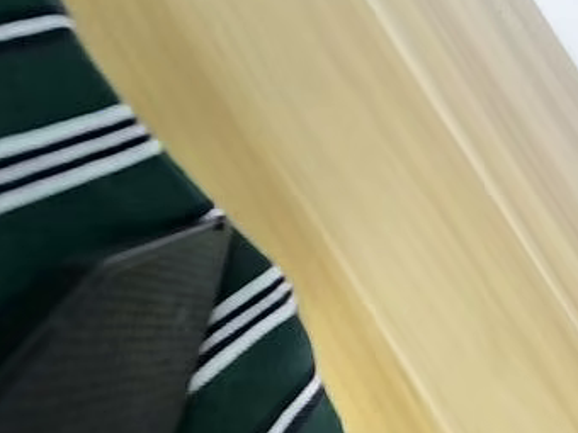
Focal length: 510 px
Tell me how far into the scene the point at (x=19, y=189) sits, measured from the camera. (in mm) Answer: 104 mm.
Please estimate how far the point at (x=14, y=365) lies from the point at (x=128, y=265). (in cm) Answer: They're about 1.9 cm apart.
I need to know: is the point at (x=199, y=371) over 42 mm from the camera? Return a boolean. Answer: True
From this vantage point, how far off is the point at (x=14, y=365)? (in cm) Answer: Looks like 5.9 cm.
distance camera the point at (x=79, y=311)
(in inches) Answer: That's 2.6 in.
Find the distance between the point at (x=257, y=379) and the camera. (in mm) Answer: About 107 mm from the camera.
